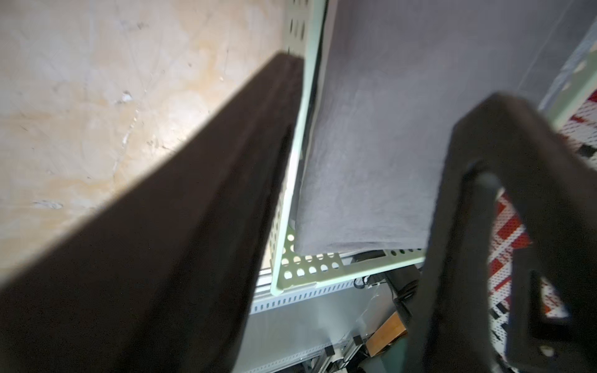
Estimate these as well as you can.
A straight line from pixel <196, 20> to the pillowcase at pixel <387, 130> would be 7in long.
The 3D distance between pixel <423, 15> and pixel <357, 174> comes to 4in.
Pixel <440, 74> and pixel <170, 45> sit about 8in from each other.
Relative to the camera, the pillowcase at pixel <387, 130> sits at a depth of 6in.
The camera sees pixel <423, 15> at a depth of 5in.
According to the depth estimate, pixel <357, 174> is 6in from the camera.
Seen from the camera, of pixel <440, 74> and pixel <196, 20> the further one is pixel <196, 20>.
